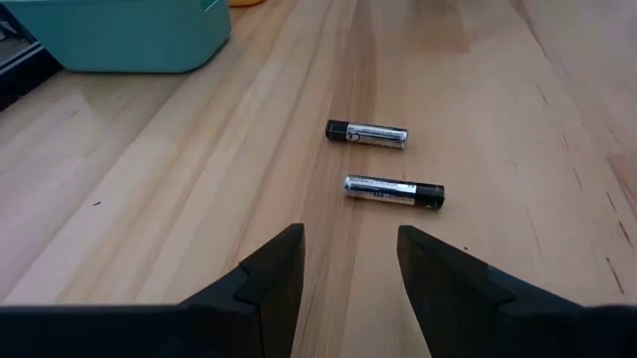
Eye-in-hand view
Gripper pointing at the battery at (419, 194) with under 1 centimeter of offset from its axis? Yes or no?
no
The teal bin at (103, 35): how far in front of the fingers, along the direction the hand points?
6.1 inches
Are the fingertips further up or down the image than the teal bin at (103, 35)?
down
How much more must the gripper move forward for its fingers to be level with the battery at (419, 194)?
1.2 inches
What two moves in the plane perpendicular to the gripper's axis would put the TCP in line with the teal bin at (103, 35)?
left 6.6 inches; up 3.0 inches
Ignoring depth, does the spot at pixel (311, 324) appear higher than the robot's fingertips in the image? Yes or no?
no
